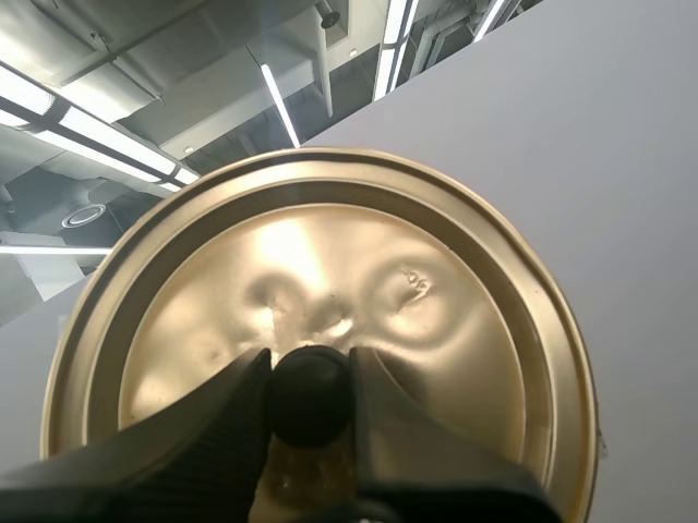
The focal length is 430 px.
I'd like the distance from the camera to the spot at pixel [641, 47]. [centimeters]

About 45.1 cm

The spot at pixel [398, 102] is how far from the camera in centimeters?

About 46.8 cm

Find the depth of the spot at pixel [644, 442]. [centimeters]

About 42.9 cm

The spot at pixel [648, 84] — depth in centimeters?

About 43.9 cm

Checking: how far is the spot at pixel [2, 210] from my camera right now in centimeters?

About 229.4 cm

